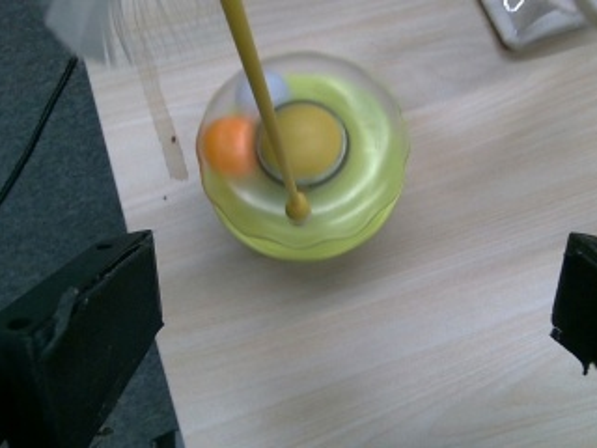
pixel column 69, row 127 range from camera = 88.9 centimeters.
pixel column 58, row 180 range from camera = 87.0 centimeters.
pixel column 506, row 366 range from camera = 20.2 centimeters.
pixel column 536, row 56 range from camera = 23.0 centimeters.
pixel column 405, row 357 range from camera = 20.3 centimeters.
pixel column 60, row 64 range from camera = 91.3 centimeters.
